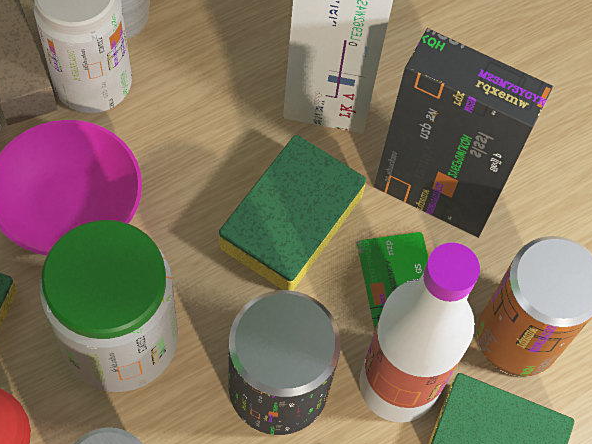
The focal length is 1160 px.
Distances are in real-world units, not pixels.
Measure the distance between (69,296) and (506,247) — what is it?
0.36m

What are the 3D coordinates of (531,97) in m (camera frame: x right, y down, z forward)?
(0.156, -0.082, 0.764)

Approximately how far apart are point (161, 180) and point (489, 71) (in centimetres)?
29.0

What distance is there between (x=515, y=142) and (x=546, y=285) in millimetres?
99

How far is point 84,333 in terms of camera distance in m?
0.74

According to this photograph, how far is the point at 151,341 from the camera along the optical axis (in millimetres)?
779

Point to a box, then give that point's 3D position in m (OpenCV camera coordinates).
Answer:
(457, 131), at (0.112, -0.063, 0.803)

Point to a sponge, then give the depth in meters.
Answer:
(291, 213), 0.885 meters

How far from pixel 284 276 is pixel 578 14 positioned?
372 millimetres

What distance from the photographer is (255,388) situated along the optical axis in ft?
2.46

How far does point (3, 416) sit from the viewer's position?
0.78 metres

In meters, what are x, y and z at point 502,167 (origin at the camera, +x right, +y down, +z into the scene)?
(0.146, -0.038, 0.814)

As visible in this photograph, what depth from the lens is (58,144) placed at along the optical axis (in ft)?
3.00

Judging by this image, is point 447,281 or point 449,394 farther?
point 449,394

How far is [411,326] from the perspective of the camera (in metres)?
0.71

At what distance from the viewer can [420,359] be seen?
724 mm

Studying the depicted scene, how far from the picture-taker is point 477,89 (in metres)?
0.76
